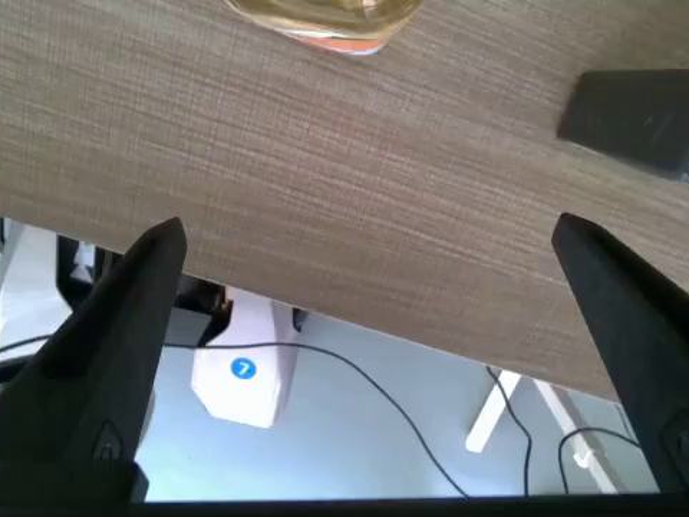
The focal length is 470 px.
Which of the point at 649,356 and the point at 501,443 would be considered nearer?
the point at 649,356

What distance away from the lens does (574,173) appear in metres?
0.224

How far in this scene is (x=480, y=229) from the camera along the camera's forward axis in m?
0.232

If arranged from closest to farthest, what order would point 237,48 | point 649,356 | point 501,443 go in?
point 649,356 → point 237,48 → point 501,443

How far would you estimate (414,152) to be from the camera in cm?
22.1

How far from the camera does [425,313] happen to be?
24.8 centimetres

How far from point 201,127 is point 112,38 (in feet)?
0.179

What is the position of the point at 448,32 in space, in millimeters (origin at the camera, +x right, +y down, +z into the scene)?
(46, -99, 206)

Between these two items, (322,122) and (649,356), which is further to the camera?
(322,122)

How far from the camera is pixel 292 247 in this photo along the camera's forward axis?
9.34 inches

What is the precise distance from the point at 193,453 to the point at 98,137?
122.7 cm

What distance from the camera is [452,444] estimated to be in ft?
4.028

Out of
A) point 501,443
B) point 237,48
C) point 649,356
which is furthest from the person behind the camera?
point 501,443

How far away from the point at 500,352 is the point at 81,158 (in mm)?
238

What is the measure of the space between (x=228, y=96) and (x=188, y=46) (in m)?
0.027

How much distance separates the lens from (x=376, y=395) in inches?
46.84

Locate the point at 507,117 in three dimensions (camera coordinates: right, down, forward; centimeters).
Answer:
(7.5, -6.5, 21.8)

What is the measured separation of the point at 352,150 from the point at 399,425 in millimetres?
1119

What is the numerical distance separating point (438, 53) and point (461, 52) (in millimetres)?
10

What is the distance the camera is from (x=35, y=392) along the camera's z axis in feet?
0.239

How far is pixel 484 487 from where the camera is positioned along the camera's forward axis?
4.175ft

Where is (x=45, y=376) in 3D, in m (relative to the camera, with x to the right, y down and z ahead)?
(-0.050, 0.020, 0.076)
